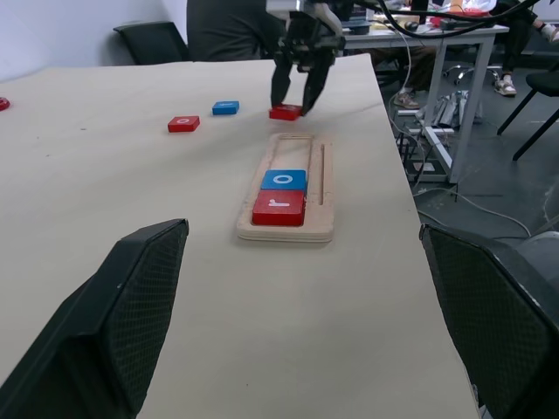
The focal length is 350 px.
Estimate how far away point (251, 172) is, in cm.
28.8
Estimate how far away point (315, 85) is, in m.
0.371
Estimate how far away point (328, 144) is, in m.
0.310
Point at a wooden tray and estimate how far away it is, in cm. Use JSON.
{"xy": [307, 152], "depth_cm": 30.2}
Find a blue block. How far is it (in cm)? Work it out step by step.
Pixel: (276, 179)
Edges: (264, 178), (306, 180)
Apparent size = √((306 − 264)² + (180 − 178)²) = 42 px
True size ≈ 3.0 cm
Distance = focal length × true size / apparent size = 350 × 3.0 / 42 = 25.0 cm
